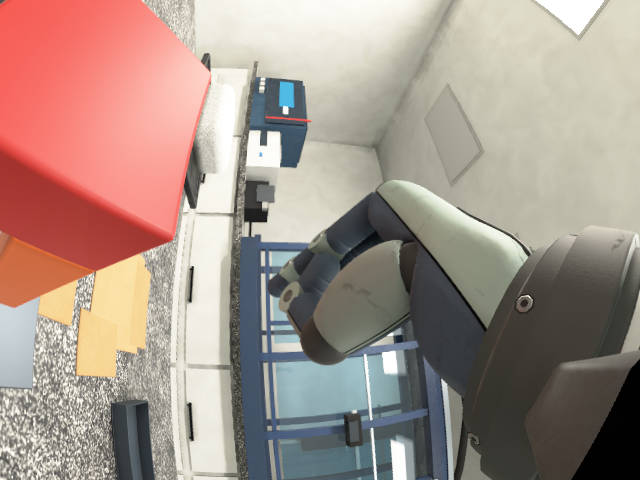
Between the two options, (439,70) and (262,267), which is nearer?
(262,267)

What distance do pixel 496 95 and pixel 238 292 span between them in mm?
2983

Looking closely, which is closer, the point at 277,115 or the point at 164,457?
the point at 164,457

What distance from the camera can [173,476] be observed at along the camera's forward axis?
590 mm

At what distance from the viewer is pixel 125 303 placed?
49.0 centimetres

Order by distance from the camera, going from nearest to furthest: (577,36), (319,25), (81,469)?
(81,469)
(577,36)
(319,25)

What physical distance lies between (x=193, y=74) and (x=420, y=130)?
14.123 ft

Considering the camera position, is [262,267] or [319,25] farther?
[319,25]

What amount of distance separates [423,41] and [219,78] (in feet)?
9.16

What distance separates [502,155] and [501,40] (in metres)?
1.24

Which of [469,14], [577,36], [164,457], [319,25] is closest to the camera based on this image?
[164,457]

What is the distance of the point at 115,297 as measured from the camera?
0.45 metres

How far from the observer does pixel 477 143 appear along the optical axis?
2.71 metres

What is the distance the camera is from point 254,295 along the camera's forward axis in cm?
195.1

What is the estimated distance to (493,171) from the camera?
8.259 feet

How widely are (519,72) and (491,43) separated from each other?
1.889ft

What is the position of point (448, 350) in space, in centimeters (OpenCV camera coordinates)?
(2.9, 2.5, 6.0)

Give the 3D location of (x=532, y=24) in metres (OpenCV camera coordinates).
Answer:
(1.931, -1.958, 1.682)

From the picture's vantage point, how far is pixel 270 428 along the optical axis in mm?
3068

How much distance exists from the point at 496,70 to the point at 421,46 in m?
1.54

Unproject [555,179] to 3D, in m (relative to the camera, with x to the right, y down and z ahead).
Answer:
(1.869, -0.480, 1.797)

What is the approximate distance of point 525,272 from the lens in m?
0.05

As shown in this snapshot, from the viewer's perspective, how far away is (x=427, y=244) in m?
0.07
